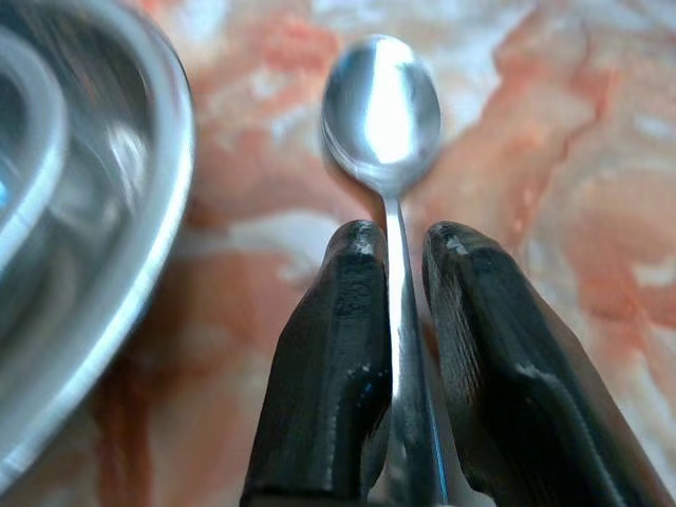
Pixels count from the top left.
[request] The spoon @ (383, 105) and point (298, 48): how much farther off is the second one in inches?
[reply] 1.4 inches
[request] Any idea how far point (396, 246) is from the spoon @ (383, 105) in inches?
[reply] 2.0 inches
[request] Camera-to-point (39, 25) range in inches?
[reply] 4.5 inches
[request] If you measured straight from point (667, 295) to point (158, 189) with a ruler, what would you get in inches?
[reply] 5.2 inches
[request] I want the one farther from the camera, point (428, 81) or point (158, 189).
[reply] point (428, 81)
